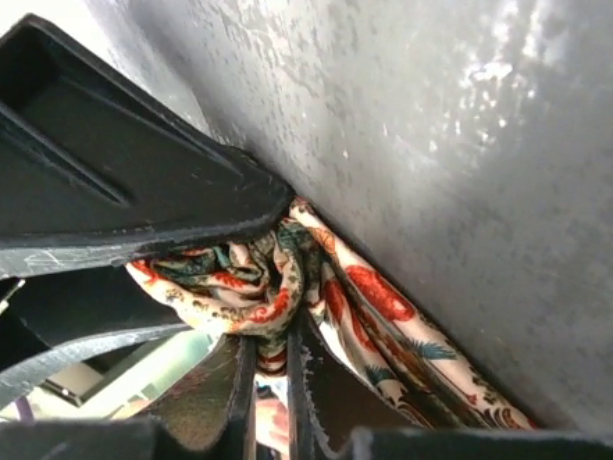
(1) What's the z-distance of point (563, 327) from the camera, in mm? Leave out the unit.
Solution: 66
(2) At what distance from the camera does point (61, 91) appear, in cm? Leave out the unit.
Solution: 13.7
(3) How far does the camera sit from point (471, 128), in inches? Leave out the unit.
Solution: 2.2
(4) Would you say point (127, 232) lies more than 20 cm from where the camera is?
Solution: Nope
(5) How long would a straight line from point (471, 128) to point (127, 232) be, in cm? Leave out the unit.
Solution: 8.2
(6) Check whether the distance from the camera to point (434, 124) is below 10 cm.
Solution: Yep
